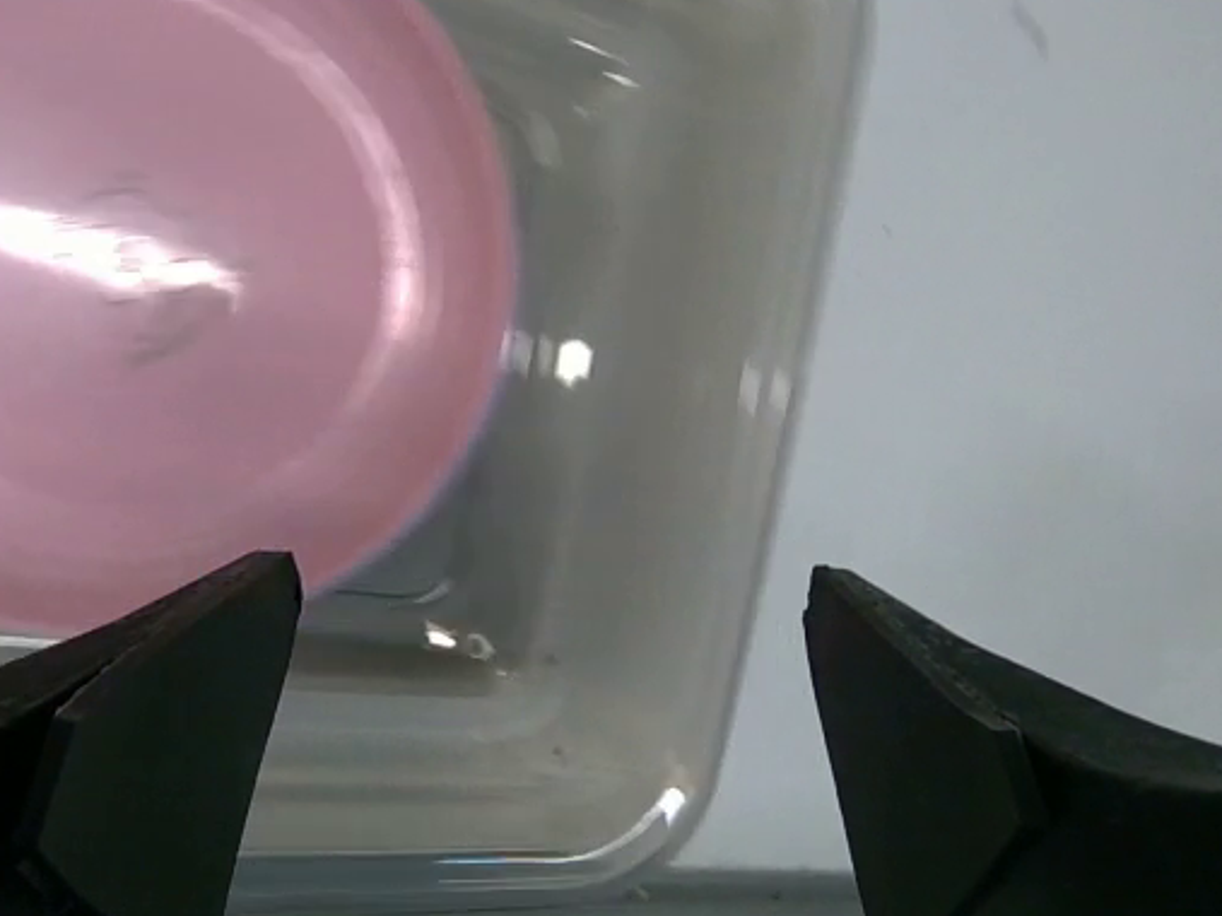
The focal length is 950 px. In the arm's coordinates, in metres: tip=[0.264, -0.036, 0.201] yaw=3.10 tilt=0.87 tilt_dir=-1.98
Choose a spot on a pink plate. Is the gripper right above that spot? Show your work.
Pink plate: at (162, 235)
Going straight down, the gripper lands at: (380, 493)
Offset right in the image ≈ -0.056 m
Offset up in the image ≈ 0.072 m
Image right, in the arm's axes = (cos(yaw), sin(yaw)) = (cos(3.10), sin(3.10)) = (-0.999, 0.042)
Image up, in the arm's axes = (-sin(yaw), cos(yaw)) = (-0.042, -0.999)
Move = offset right × image right + offset up × image up = -0.056 × (-0.999, 0.042) + 0.072 × (-0.042, -0.999) = (0.053, -0.074) m
Goal = tip + move = (0.264, -0.036) + (0.053, -0.074) = (0.317, -0.110) m
Distance to move = √(0.053² + (-0.074)²) = 0.091 m
Lined up (within 0.02 m)? 0.091 ≥ 0.02, so no
